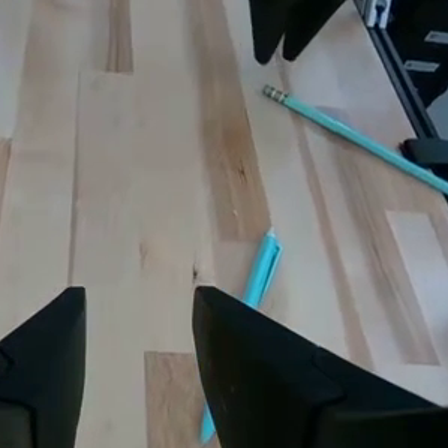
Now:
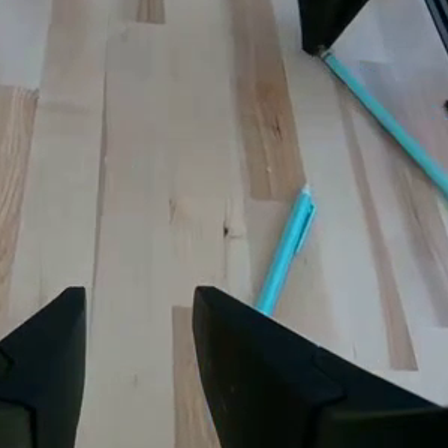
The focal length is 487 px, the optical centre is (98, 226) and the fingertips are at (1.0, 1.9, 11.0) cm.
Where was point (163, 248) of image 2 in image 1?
[134, 293]
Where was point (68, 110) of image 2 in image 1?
[41, 158]
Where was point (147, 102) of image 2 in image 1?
[118, 149]
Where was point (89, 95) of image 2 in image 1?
[61, 143]
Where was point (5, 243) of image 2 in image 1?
out of view
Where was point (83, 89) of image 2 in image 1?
[55, 137]
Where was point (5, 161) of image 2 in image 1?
out of view
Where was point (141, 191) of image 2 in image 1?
[112, 235]
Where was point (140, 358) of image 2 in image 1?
[113, 406]
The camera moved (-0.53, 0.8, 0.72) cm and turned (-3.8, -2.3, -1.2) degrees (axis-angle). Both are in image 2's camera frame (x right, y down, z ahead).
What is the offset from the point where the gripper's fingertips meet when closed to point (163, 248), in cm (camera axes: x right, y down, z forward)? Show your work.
Match in image 1: (134, 293)
Lens distortion: small
Corrected for the turn = (134, 293) rotated by (3.8, 2.3, 1.2) degrees = (152, 261)
Shift in y = 261 - 248 = 13 px
Pixels from centre = 261 - 226 = 35 px
Depth = (focal length × move down - pixels from centre × move ahead) / shift = (487 × 0.8 - 35 × 0.72) / 13 = (389.6 - 25.2) / 13 = 364.4 / 13 = 28.0 cm
Right of the camera = (x - centre x) × depth / focal length = (163 - 98) × 28.0 / 487 = 3.7 cm
Down from the camera = (y - centre y) × depth / focal length = (248 - 226) × 28.0 / 487 = 1.3 cm
From the fingertips = (right, down, depth) - fingertips = (3.7, 1.3, 28.0) - (1.0, 1.9, 11.0) = (2.7, -0.6, 17.0) cm
Is that point where the fingertips would close? no
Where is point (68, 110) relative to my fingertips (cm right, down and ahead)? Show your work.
Match in image 1: (41, 158)
Lens distortion: small
Corrected for the turn = (41, 158) rotated by (3.8, 2.3, 1.2) degrees = (62, 124)
Shift in y = 124 - 110 = 14 px
Pixels from centre = 124 - 226 = -102 px
Depth = (focal length × move down - pixels from centre × move ahead) / shift = (487 × 0.8 - (-102) × 0.72) / 14 = (389.6 - (-73.44)) / 14 = 463.04 / 14 = 33.1 cm
Right of the camera = (x - centre x) × depth / focal length = (68 - 98) × 33.1 / 487 = -2.0 cm
Down from the camera = (y - centre y) × depth / focal length = (110 - 226) × 33.1 / 487 = -7.9 cm
From the fingertips = (right, down, depth) - fingertips = (-2.0, -7.9, 33.1) - (1.0, 1.9, 11.0) = (-3.0, -9.8, 22.1) cm
Is that point where the fingertips would close? no
